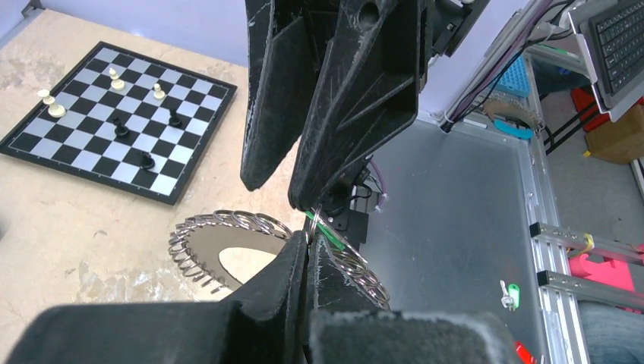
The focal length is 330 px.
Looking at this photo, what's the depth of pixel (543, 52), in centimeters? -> 109.7
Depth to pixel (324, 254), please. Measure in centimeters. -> 11.4
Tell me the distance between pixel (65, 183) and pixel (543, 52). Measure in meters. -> 1.383
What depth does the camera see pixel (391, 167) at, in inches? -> 29.3
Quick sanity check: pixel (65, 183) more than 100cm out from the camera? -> No
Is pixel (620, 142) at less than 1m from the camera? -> No
